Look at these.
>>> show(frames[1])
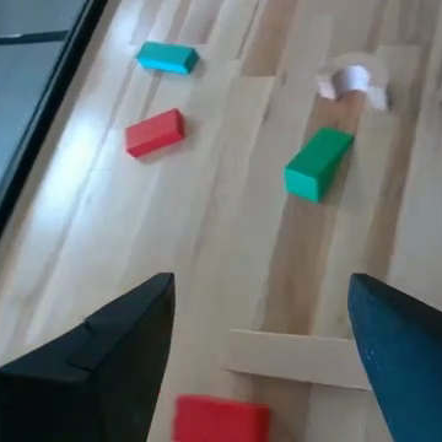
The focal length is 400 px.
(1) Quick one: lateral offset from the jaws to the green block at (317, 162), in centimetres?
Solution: right by 5.5 centimeters
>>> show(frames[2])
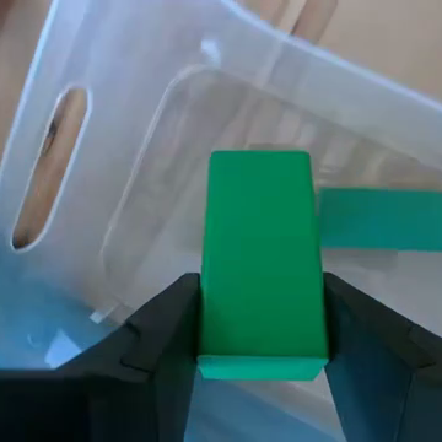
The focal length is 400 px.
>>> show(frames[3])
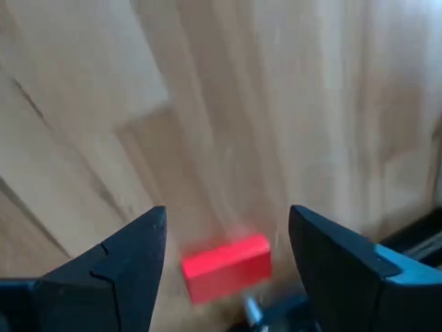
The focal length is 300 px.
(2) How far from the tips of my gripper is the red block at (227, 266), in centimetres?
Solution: about 9.8 centimeters
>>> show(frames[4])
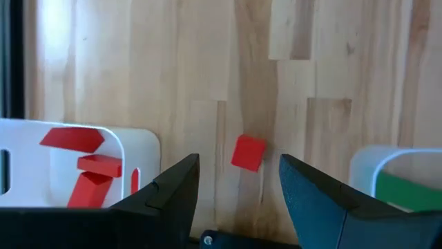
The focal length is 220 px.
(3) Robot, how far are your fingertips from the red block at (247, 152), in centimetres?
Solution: about 12.6 centimeters
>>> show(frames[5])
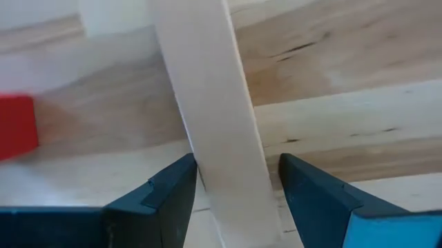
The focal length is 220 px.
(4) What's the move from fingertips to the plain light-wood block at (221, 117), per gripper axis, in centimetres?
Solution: left by 1.1 centimeters, then up by 2.7 centimeters, then back by 0.8 centimeters
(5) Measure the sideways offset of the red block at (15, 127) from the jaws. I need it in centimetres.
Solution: left by 11.0 centimeters
